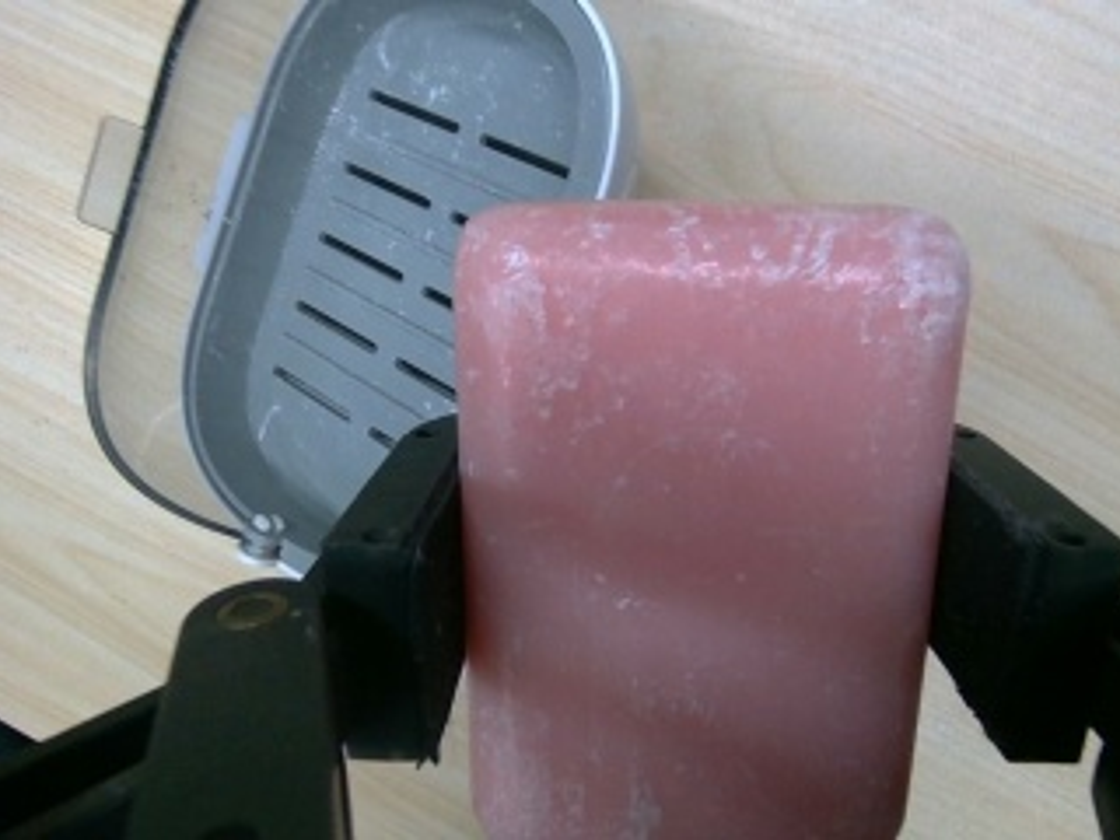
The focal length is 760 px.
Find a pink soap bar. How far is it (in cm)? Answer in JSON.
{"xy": [712, 348], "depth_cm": 7.1}
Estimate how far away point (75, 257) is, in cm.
20.9
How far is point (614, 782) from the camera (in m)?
0.08
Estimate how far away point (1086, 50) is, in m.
0.16
